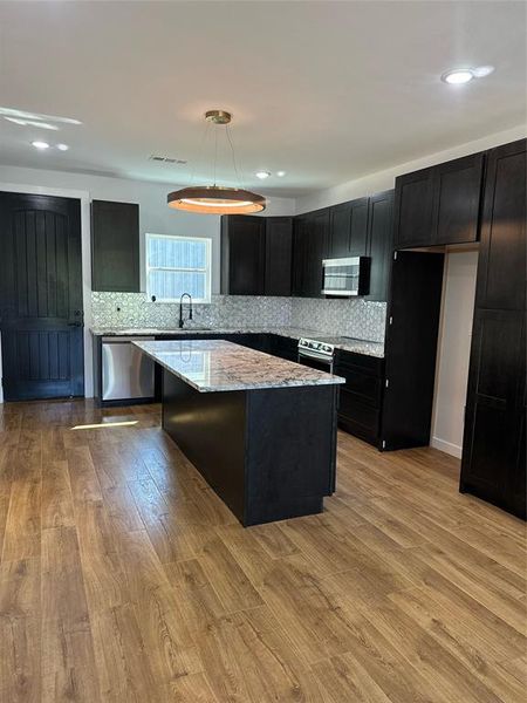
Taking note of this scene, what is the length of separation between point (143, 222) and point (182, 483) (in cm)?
386

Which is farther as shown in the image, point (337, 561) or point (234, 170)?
point (234, 170)

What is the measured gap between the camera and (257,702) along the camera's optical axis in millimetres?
1703

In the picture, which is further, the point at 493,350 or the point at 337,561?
the point at 493,350

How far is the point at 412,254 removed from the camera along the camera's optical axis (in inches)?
169

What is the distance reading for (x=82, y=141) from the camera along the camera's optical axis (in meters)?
4.30

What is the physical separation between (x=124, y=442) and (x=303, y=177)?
358 centimetres

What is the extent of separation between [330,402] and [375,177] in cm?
329

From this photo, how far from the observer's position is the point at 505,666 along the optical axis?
1910 millimetres

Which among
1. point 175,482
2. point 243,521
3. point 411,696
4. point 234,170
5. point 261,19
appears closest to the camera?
point 411,696

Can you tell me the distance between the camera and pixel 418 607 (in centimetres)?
226

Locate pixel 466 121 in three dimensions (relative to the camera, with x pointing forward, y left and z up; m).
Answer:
(3.57, -1.53, 1.74)

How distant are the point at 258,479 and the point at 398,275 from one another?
7.72 ft

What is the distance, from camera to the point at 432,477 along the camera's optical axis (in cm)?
387

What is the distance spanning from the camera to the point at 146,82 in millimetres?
3002

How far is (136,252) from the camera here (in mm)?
5863

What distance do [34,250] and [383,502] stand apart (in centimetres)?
486

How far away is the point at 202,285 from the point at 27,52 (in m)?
4.09

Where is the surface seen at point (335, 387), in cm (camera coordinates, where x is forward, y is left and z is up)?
(307, -47, -23)

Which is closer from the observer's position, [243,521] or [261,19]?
[261,19]

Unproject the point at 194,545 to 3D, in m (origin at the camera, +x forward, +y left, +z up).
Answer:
(2.73, 0.40, -1.12)

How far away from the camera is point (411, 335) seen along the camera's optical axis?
4379mm

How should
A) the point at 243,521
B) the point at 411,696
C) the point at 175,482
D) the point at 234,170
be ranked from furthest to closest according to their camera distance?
the point at 234,170
the point at 175,482
the point at 243,521
the point at 411,696
